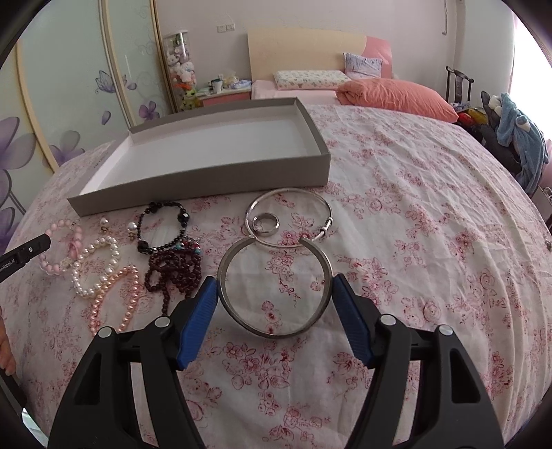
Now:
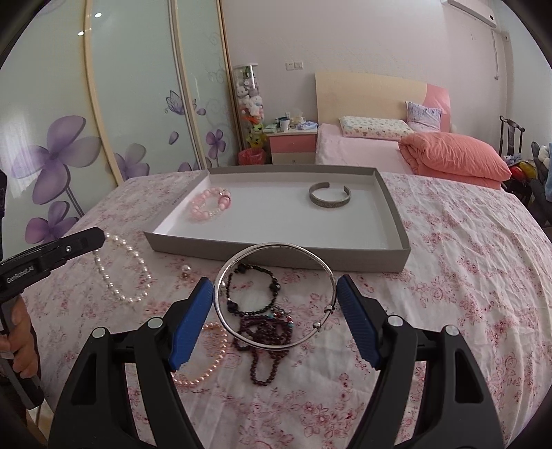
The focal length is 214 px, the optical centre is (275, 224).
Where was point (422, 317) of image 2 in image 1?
[359, 228]
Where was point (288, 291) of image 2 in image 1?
[197, 219]
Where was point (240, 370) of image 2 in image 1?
[152, 312]
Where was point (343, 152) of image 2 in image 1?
hidden
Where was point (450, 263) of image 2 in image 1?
[387, 175]
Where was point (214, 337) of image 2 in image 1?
[128, 282]
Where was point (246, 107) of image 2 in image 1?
[177, 75]
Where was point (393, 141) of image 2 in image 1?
[330, 90]
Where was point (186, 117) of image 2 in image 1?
[117, 94]
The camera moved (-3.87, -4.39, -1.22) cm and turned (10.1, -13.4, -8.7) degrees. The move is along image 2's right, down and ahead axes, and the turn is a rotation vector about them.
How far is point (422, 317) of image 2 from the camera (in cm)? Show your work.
Same point in image 1: (359, 228)
Lens distortion: too large to triangulate
Depth by eye ≈ 15.0 cm
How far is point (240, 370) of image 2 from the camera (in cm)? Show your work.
Same point in image 1: (152, 312)
Lens distortion: too large to triangulate
Depth by eye ≈ 14.1 cm
